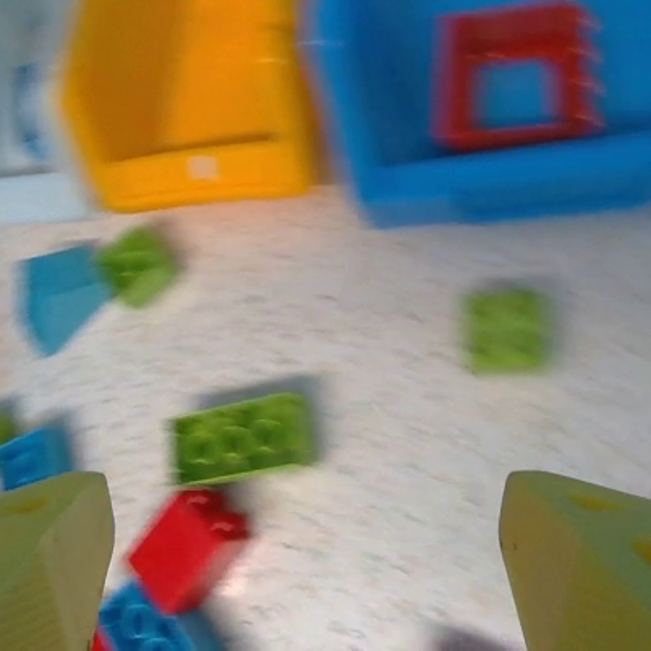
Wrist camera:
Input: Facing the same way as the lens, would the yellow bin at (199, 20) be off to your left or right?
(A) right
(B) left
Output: (B)
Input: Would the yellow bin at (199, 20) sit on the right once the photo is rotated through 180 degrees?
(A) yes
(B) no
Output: (A)
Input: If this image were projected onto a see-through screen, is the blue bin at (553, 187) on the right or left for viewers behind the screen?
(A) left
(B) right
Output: (A)
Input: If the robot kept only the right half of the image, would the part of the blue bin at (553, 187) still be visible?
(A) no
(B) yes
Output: (B)
